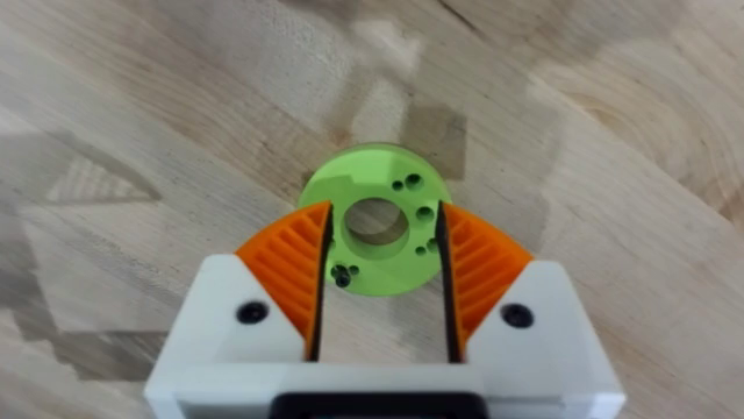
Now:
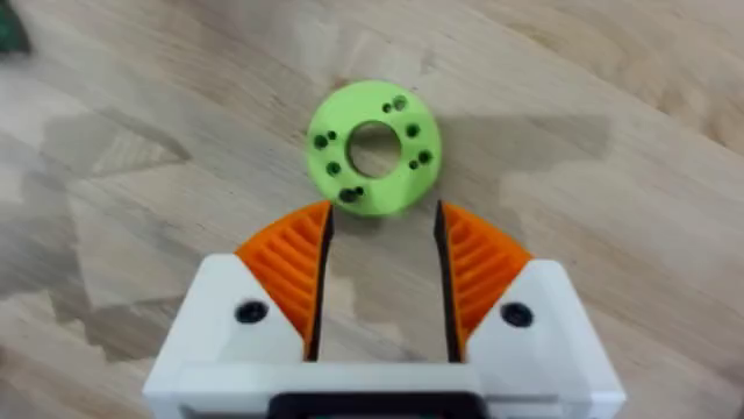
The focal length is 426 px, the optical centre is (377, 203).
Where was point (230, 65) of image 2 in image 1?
[209, 98]
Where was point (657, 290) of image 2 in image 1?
[656, 389]
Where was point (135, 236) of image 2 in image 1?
[101, 271]
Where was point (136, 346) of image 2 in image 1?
[108, 369]
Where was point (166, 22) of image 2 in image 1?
[128, 31]
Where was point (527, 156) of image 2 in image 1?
[552, 245]
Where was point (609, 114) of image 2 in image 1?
[660, 212]
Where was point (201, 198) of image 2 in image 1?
[174, 242]
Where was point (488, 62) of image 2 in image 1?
[530, 133]
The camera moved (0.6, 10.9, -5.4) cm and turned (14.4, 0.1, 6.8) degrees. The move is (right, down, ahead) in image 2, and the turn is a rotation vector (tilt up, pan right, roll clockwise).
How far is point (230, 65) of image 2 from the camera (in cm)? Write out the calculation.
Match in image 1: (209, 98)
Lens distortion: small
Without the rotation = (209, 98) rotated by (-14.4, -0.1, -6.8) degrees = (207, 227)
Disparity in y = 227 − 65 = 162 px
Pixels from centre = 227 − 203 = 24 px
Depth = (focal length × move down − pixels from centre × move ahead) / disparity = (426 × 10.9 − 24 × (-5.4)) / 162 = (4643.4 − (-129.6)) / 162 = 4773 / 162 = 29.5 cm
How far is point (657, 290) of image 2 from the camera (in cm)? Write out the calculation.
Match in image 1: (656, 389)
Lens distortion: small
Without the rotation = (656, 389) rotated by (-14.4, -0.1, -6.8) degrees = (726, 492)
Disparity in y = 492 − 290 = 202 px
Pixels from centre = 492 − 203 = 289 px
Depth = (focal length × move down − pixels from centre × move ahead) / disparity = (426 × 10.9 − 289 × (-5.4)) / 202 = (4643.4 − (-1560.6)) / 202 = 6204 / 202 = 30.7 cm
